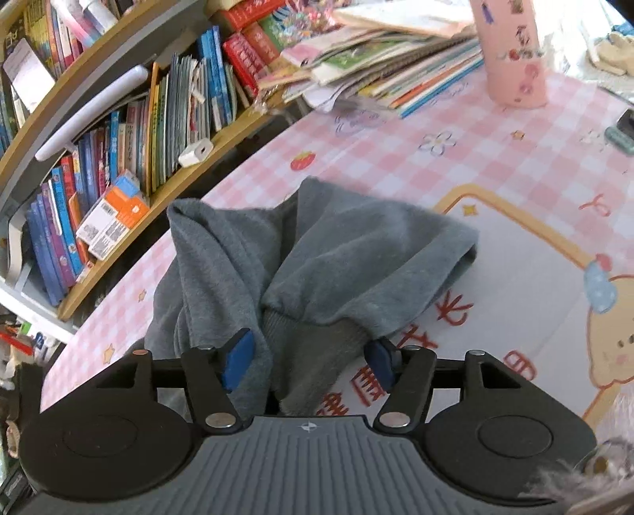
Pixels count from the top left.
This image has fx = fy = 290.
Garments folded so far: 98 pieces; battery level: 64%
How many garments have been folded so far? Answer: So far, 98 pieces have been folded.
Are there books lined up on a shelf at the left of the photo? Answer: Yes, there are
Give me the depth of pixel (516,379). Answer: 6.4 cm or so.
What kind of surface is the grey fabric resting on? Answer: A table with a patterned cover
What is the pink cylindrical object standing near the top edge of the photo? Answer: A tumbler or cup
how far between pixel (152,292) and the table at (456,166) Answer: My estimate is 41.4 cm.
